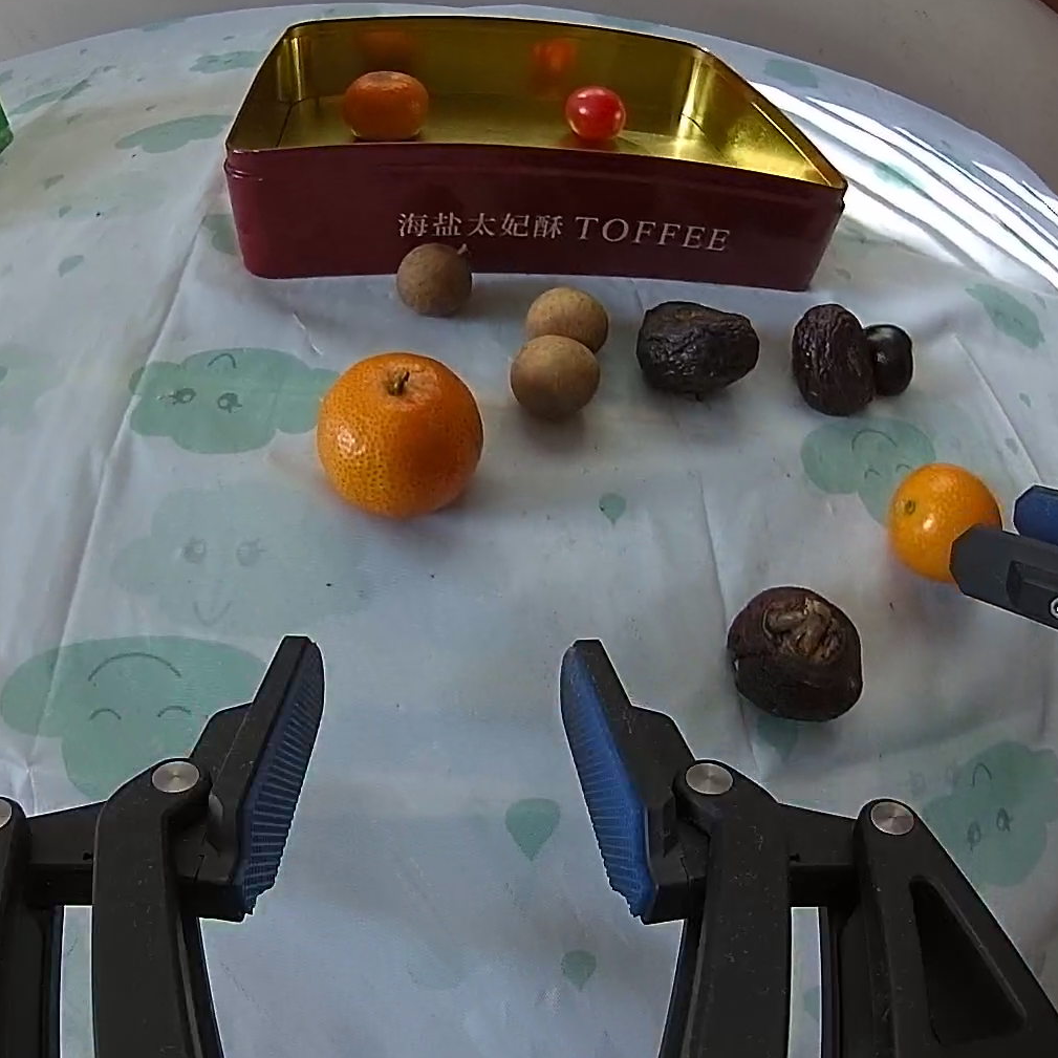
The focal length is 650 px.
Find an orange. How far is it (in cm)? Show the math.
Location: (396, 422)
Endpoints: (317, 423), (482, 447)
Apparent span = sqrt((482 - 317)^2 + (447 - 423)^2) = 167 px
Real span ≈ 4.0 cm
Depth = focal length * real span / apparent span = 650 * 4.0 / 167 = 15.6 cm
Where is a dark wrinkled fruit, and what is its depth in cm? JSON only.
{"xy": [793, 648], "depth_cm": 12.7}
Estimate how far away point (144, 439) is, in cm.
17.8
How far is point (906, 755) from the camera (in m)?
0.127
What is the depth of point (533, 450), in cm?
17.9
